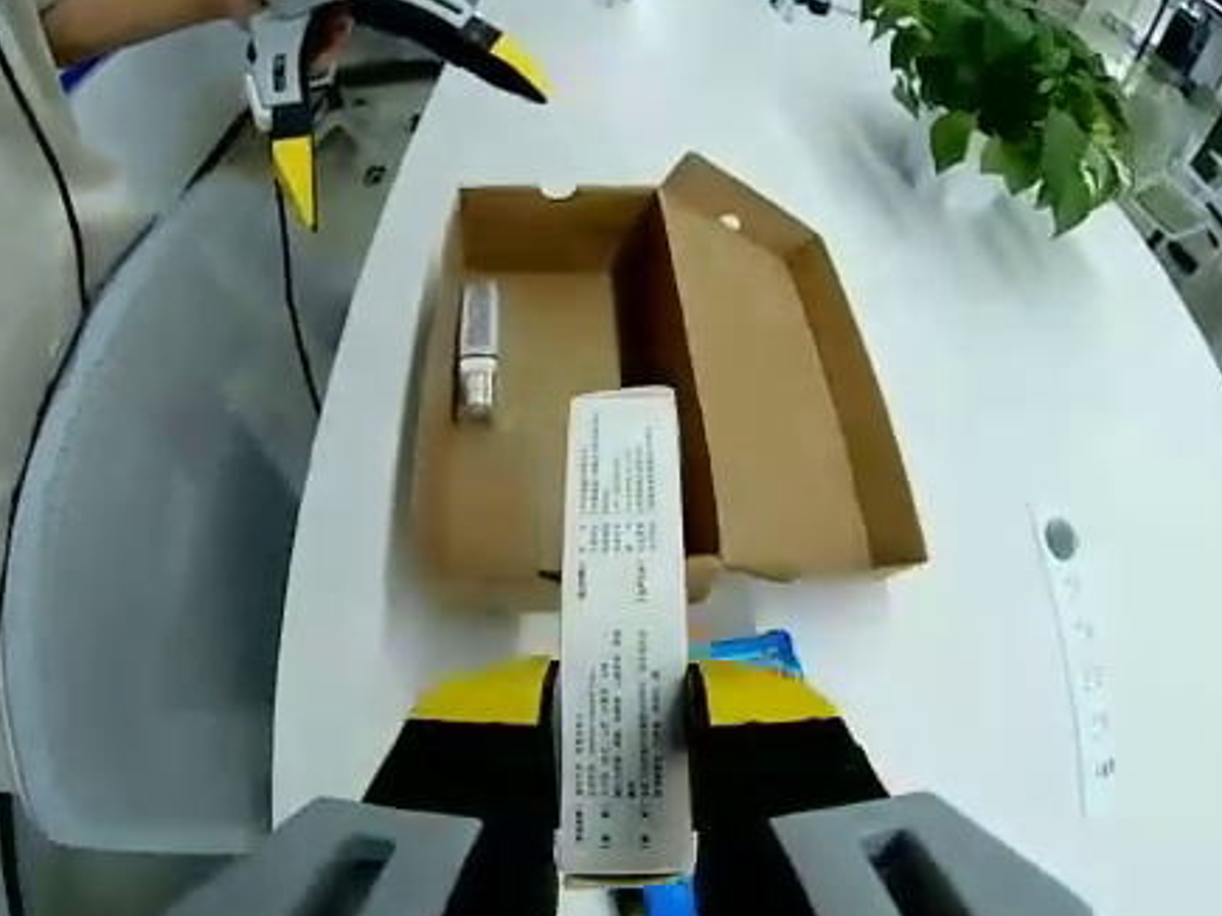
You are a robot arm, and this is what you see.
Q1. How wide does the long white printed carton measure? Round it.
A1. 0.03 m

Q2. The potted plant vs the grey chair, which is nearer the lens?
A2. the grey chair

